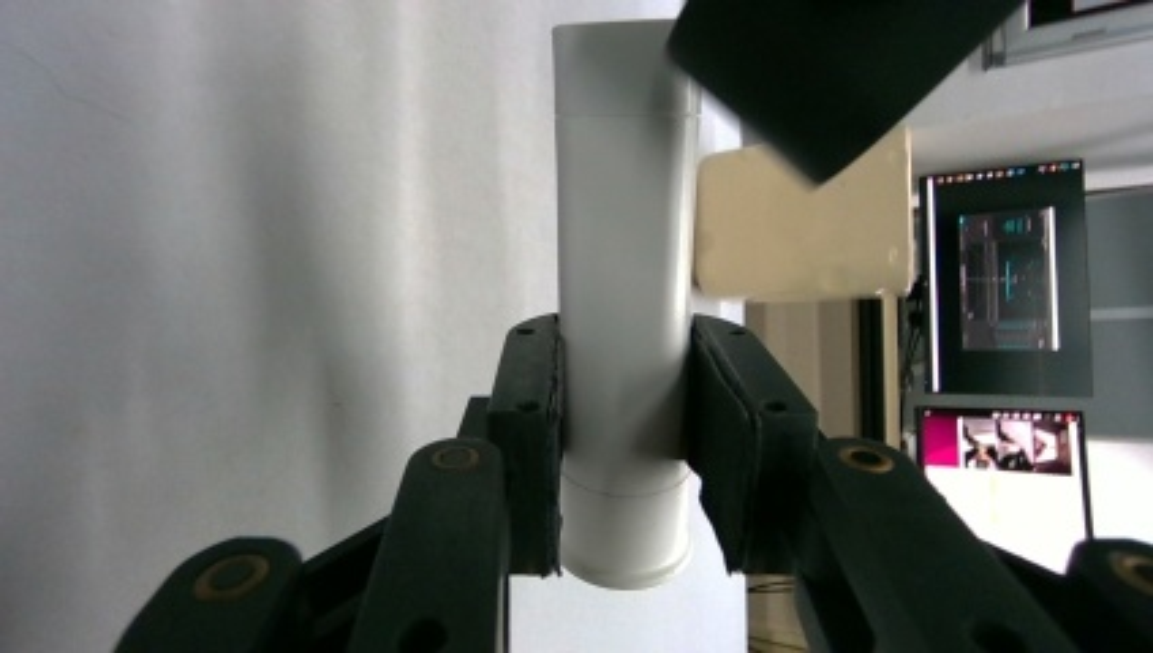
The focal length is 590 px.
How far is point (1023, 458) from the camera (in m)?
1.649
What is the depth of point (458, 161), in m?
0.153
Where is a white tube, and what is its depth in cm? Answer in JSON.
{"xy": [626, 99], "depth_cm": 7.6}
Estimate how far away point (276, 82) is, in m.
0.107
